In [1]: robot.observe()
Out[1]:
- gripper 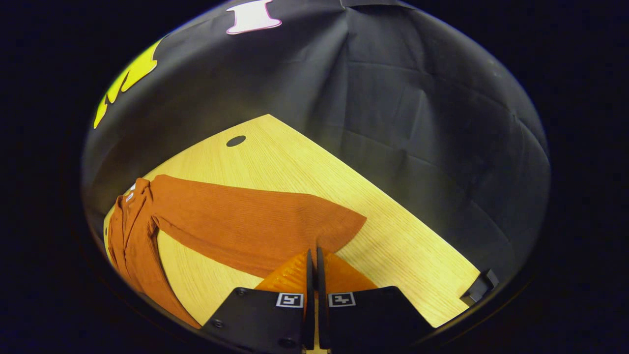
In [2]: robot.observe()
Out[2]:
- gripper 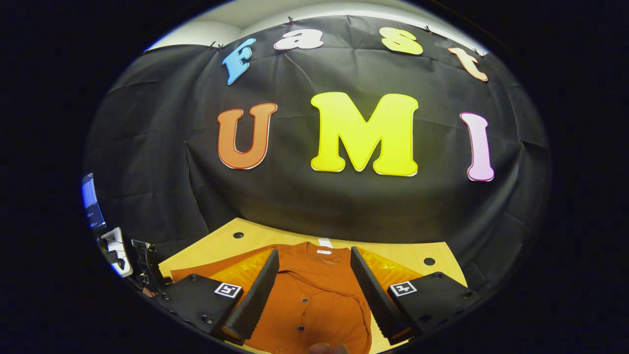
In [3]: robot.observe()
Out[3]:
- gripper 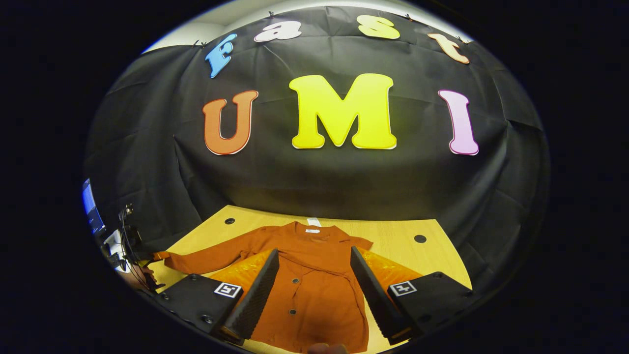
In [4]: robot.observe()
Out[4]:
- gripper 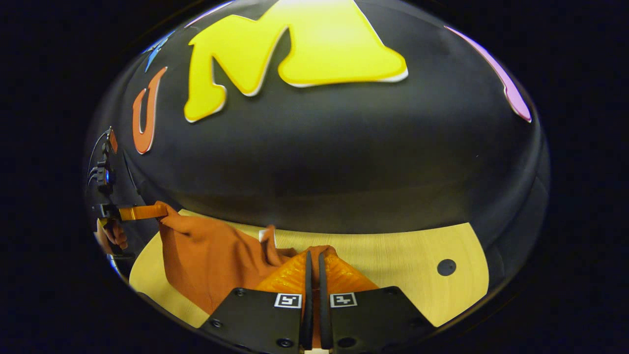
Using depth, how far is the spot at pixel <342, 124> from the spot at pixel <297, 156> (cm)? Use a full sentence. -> From the spot at pixel <342, 124> to the spot at pixel <297, 156> it is 7.9 cm.
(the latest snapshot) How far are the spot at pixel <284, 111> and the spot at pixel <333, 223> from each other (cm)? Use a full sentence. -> A straight line from the spot at pixel <284, 111> to the spot at pixel <333, 223> would be 27.3 cm long.
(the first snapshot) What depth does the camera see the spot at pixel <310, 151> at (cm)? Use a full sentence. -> The camera depth at the spot at pixel <310, 151> is 27.8 cm.
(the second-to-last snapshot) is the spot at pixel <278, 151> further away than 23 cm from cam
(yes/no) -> yes
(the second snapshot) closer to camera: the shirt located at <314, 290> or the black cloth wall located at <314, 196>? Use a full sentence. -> Of the shirt located at <314, 290> and the black cloth wall located at <314, 196>, the camera is closer to the shirt.
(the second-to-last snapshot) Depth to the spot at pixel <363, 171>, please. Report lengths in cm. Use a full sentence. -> Along the camera's viewing axis, the spot at pixel <363, 171> is 53.1 cm out.
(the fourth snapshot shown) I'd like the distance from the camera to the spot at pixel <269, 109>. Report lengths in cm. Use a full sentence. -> The spot at pixel <269, 109> has a depth from the camera of 17.7 cm.
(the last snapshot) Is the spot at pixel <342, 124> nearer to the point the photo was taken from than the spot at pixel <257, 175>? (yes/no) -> yes
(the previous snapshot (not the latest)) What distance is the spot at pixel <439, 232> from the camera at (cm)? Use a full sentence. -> The spot at pixel <439, 232> is at a depth of 49.5 cm.
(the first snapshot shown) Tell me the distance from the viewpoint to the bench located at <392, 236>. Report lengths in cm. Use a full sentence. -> The range from the camera to the bench located at <392, 236> is 14.4 cm.
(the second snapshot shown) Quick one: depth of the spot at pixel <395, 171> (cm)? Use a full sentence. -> The range from the camera to the spot at pixel <395, 171> is 46.8 cm.
